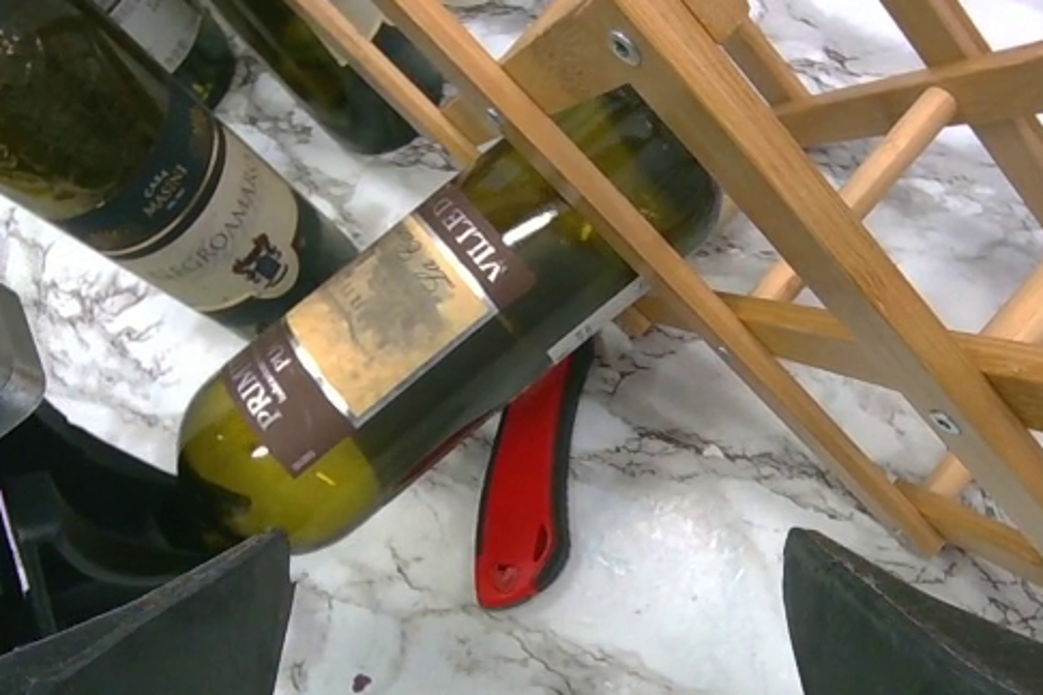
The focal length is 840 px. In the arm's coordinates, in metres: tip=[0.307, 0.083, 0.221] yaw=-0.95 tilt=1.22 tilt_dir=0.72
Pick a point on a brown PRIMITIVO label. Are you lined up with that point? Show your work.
Brown PRIMITIVO label: pixel (438, 275)
Going straight down, the gripper lands at: (703, 652)
Error right in the picture ≈ -0.058 m
Error up in the picture ≈ 0.109 m
Picture right, in the arm's axes = (cos(yaw), sin(yaw)) = (cos(-0.95), sin(-0.95)) = (0.582, -0.813)
Picture up, in the arm's axes = (-sin(yaw), cos(yaw)) = (0.813, 0.582)
Move = error right * picture right + error up * picture up = -0.058 * (0.582, -0.813) + 0.109 * (0.813, 0.582) = (0.055, 0.111) m
Target = tip + move = (0.307, 0.083) + (0.055, 0.111) = (0.362, 0.194) m
Distance to move = sqrt(0.055^2 + 0.111^2) = 0.124 m
Lined up (within 0.02 m)? 0.124 >= 0.02, so no
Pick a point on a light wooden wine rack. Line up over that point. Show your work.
Light wooden wine rack: pixel (653, 18)
Going straight down, the gripper lands at: (703, 652)
Error right in the picture ≈ 0.032 m, after correcting for the viewing angle (in raw pixels, the point is left of the landing spot)
Error up in the picture ≈ 0.081 m
Picture right, in the arm's axes = (cos(yaw), sin(yaw)) = (cos(-0.95), sin(-0.95)) = (0.582, -0.813)
Picture up, in the arm's axes = (-sin(yaw), cos(yaw)) = (0.813, 0.582)
Move = error right * picture right + error up * picture up = 0.032 * (0.582, -0.813) + 0.081 * (0.813, 0.582) = (0.084, 0.021) m
Target = tip + move = (0.307, 0.083) + (0.084, 0.021) = (0.391, 0.104) m
Distance to move = sqrt(0.084^2 + 0.021^2) = 0.087 m
Lined up to begin with (within 0.02 m)? 0.087 >= 0.02, so no
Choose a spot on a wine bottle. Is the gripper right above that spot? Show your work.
Wine bottle: pixel (338, 97)
Going straight down, the gripper lands at: (703, 652)
Error right in the picture ≈ -0.157 m
Error up in the picture ≈ 0.274 m
Picture right, in the arm's axes = (cos(yaw), sin(yaw)) = (cos(-0.95), sin(-0.95)) = (0.582, -0.813)
Picture up, in the arm's axes = (-sin(yaw), cos(yaw)) = (0.813, 0.582)
Move = error right * picture right + error up * picture up = -0.157 * (0.582, -0.813) + 0.274 * (0.813, 0.582) = (0.131, 0.287) m
Target = tip + move = (0.307, 0.083) + (0.131, 0.287) = (0.438, 0.370) m
Distance to move = sqrt(0.131^2 + 0.287^2) = 0.315 m
Lined up (within 0.02 m)? 0.315 >= 0.02, so no
